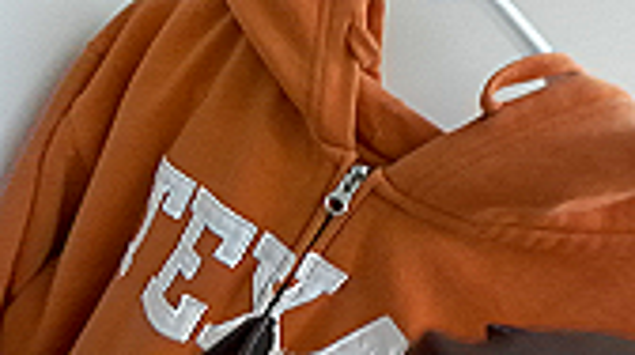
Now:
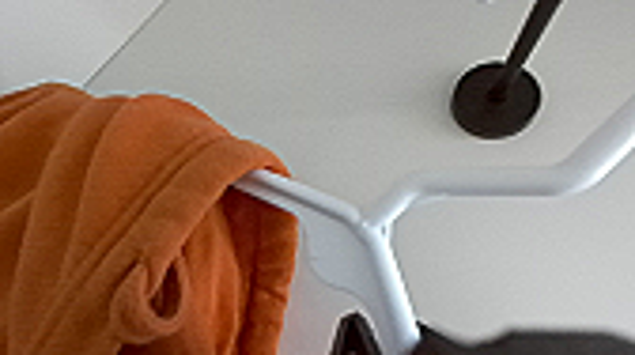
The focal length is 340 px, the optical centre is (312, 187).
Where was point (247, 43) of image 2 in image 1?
out of view
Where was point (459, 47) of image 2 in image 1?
out of view
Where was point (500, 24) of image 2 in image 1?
out of view
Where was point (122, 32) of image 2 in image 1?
out of view
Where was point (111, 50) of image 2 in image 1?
out of view
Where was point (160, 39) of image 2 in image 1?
out of view
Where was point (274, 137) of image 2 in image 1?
out of view
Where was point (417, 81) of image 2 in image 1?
out of view
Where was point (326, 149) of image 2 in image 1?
out of view
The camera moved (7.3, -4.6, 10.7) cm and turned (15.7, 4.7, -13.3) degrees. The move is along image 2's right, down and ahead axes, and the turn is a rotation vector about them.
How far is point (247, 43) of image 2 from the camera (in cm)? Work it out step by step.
Same point in image 1: out of view, so can't triangulate
Depth by eye ≈ 25.6 cm
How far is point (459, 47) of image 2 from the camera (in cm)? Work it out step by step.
Same point in image 1: out of view, so can't triangulate
Depth by eye ≈ 22.3 cm
